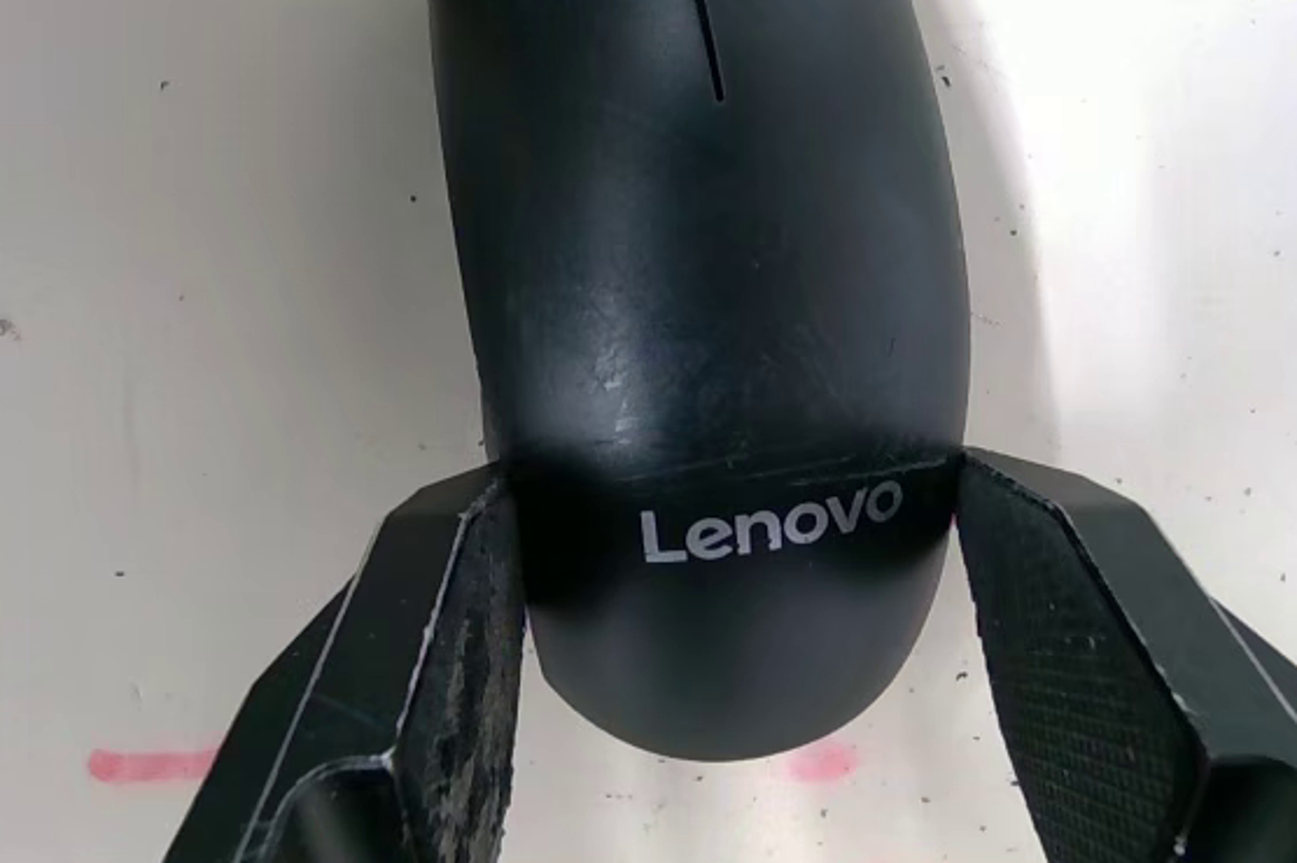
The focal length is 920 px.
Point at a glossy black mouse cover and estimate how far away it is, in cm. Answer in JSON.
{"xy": [705, 199], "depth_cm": 8.6}
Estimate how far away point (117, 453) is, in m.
0.12
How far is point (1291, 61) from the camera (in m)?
0.13
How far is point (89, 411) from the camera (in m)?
0.12
